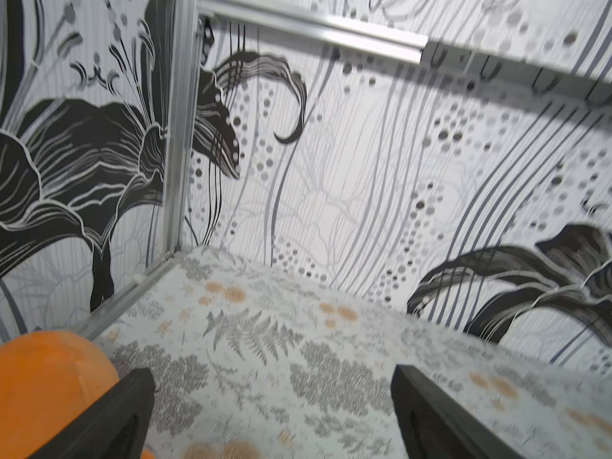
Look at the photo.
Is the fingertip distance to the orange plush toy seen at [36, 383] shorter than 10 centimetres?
no
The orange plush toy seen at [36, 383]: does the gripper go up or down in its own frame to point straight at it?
down
